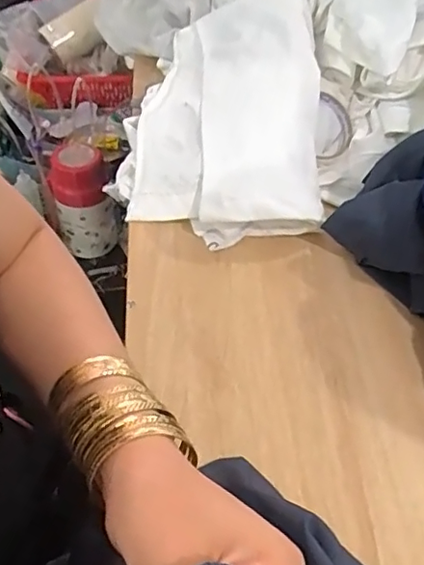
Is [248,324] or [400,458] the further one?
[248,324]

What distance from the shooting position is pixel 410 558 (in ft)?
1.26

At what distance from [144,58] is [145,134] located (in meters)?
0.26

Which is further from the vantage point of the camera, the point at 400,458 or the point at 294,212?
the point at 294,212

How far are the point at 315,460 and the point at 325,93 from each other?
1.417 ft

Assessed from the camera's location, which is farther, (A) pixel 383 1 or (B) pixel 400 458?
(A) pixel 383 1

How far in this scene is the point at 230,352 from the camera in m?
0.50

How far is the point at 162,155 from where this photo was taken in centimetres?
59.6

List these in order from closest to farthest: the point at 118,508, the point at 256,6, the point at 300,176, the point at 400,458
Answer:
the point at 118,508 → the point at 400,458 → the point at 300,176 → the point at 256,6

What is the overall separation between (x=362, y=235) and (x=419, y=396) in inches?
6.26

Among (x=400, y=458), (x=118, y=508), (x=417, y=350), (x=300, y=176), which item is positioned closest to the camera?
(x=118, y=508)

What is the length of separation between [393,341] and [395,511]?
0.15m

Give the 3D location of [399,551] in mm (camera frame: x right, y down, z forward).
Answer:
(132, 189, 387)

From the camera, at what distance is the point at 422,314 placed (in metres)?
0.53

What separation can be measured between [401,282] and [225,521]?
1.249ft

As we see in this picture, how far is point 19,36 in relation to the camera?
4.039ft

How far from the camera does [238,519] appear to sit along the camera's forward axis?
0.21m

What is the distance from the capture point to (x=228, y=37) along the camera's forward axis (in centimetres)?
66.7

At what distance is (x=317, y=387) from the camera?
47.3cm

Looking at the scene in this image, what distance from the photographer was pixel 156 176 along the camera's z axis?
0.59 metres

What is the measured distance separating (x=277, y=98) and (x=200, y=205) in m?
0.14

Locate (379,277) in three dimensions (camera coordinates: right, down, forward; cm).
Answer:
(16.8, -0.5, 55.3)

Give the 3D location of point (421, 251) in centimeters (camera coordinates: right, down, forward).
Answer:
(19.4, -2.9, 50.8)
